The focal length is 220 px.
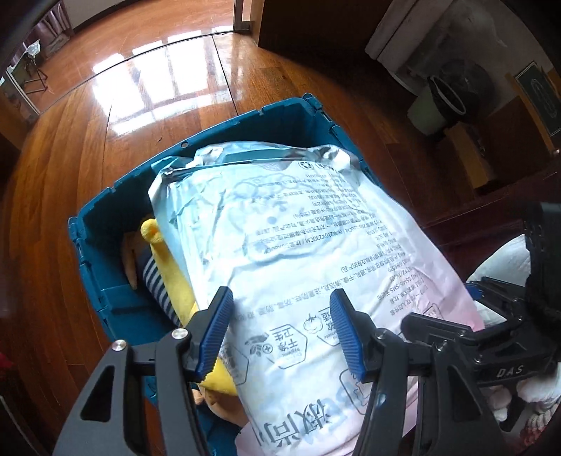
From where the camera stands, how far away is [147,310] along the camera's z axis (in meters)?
0.269

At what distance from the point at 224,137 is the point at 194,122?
1.364ft

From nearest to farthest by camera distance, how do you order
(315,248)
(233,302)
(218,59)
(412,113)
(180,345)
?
(180,345), (233,302), (315,248), (218,59), (412,113)

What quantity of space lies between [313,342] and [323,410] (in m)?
0.044

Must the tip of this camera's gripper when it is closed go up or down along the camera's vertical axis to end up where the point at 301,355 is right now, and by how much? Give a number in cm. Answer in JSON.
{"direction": "down", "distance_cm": 3.4}

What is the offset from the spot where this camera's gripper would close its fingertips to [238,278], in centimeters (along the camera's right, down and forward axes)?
(-2.7, -0.8, 0.9)

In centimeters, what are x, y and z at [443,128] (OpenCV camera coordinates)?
(72.3, -48.4, 66.0)

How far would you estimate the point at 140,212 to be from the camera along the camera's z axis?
11.16 inches

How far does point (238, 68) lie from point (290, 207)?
2.671 feet

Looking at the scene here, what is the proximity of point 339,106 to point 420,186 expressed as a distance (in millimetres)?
425

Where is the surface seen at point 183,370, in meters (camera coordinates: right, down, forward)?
(-0.033, 0.045, 0.058)

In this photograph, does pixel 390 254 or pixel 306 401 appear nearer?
pixel 306 401

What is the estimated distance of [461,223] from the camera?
0.293m

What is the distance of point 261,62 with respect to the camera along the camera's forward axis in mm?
670

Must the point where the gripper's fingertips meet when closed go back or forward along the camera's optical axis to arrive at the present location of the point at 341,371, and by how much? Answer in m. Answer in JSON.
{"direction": "back", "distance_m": 0.021}

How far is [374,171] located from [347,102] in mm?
310

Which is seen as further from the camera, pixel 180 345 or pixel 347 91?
pixel 347 91

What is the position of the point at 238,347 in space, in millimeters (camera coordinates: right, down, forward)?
(-25, 66, 115)

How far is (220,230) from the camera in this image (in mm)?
156

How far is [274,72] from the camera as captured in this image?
66.6cm

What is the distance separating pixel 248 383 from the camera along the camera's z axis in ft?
0.335

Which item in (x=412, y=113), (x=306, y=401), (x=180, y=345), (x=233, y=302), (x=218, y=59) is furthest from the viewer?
(x=412, y=113)

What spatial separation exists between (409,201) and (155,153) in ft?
2.718

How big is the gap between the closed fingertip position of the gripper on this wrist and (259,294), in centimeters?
1.4

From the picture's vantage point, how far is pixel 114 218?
0.253 m

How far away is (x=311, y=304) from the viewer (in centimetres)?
13.4

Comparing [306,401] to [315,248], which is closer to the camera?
[306,401]
